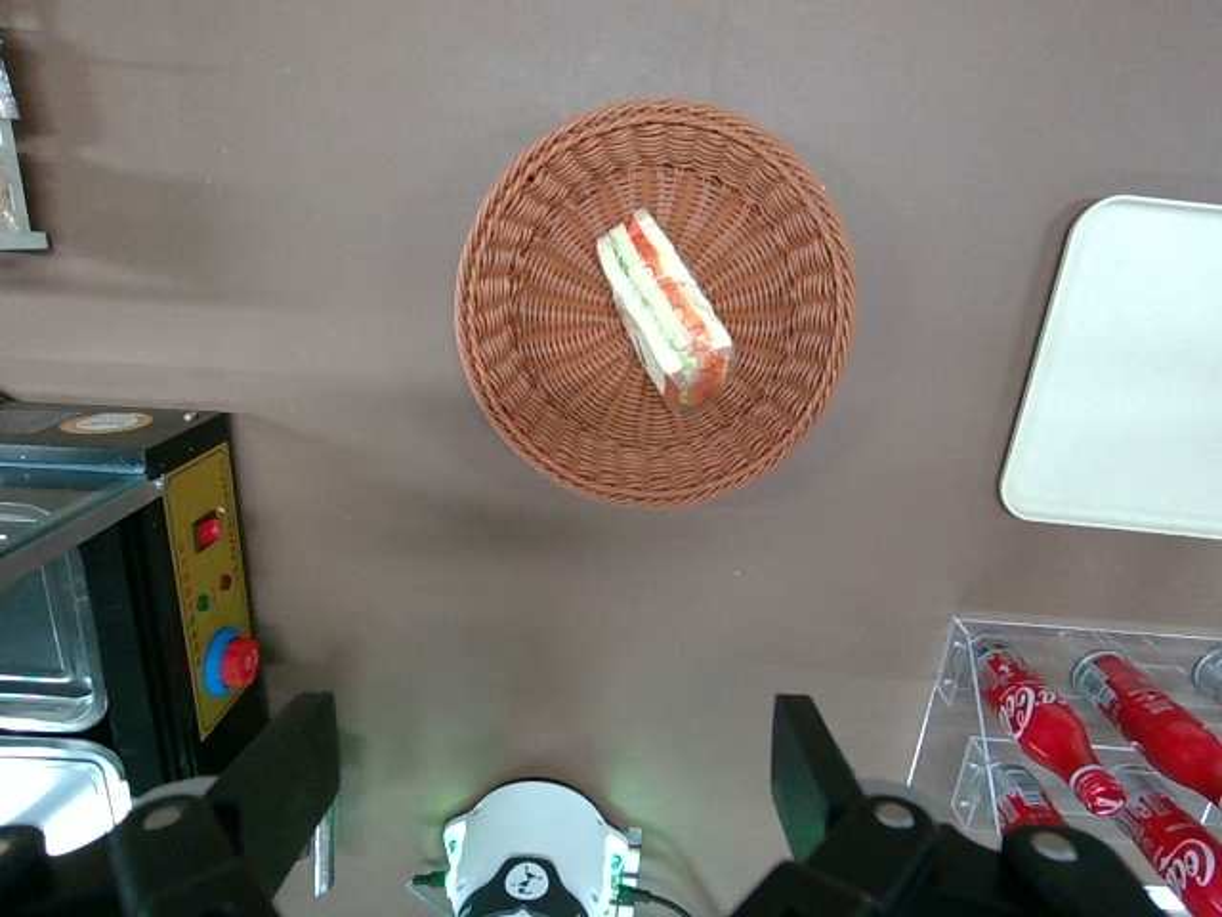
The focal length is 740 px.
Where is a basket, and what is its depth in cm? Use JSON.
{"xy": [562, 386], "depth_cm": 60.3}
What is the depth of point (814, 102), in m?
0.546
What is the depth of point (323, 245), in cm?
58.4
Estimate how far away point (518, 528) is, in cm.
65.8
